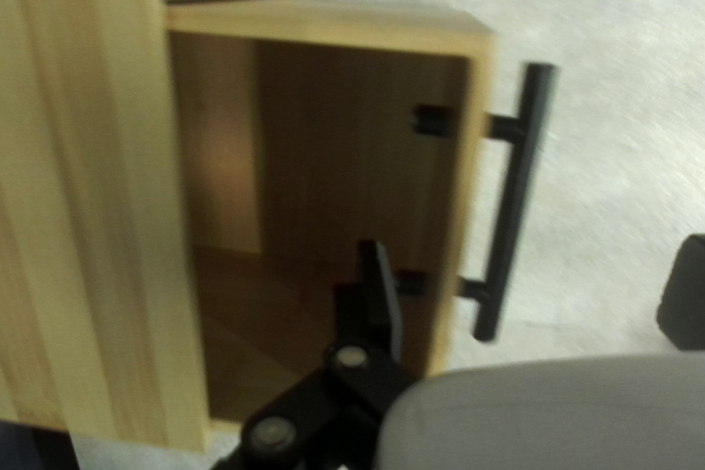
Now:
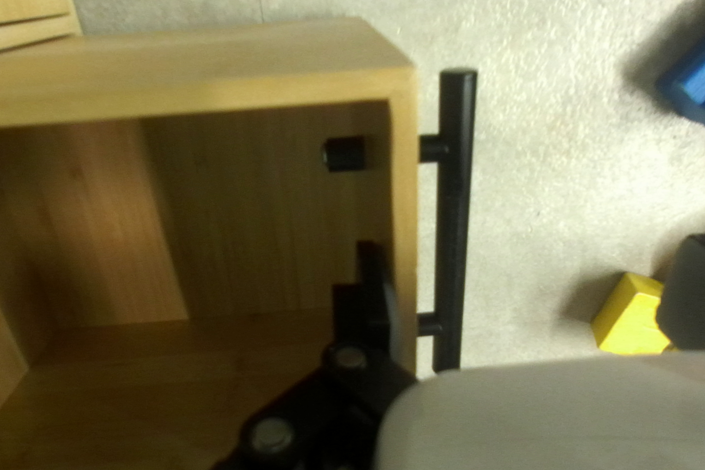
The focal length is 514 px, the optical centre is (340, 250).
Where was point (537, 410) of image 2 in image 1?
on the gripper
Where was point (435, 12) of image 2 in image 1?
[622, 21]
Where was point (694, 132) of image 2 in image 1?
out of view
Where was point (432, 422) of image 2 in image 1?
on the gripper
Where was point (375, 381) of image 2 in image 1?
on the gripper
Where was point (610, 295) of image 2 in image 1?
out of view
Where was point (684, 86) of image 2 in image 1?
out of view
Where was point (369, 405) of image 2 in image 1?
on the gripper
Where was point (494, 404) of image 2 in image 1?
on the gripper
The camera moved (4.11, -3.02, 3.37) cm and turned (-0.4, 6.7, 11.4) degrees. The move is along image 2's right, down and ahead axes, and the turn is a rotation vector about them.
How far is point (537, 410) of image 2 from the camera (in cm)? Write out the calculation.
Same point in image 1: it moves with the camera, so can't triangulate
Estimated depth ≈ 7.4 cm
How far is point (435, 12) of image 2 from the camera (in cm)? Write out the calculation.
Same point in image 1: (622, 21)
Lens distortion: small
Corrected for the turn = (622, 21) rotated by (0.4, -6.7, -11.4) degrees = (502, -15)
Shift in x = 502 − 435 = 67 px
Pixels from centre = 502 − 340 = 162 px
Depth = (focal length × move right − pixels from centre × move ahead) / shift = (514 × 4.11 − 162 × 3.37) / 67 = (2112.54 − 545.94) / 67 = 1566.6 / 67 = 23.4 cm
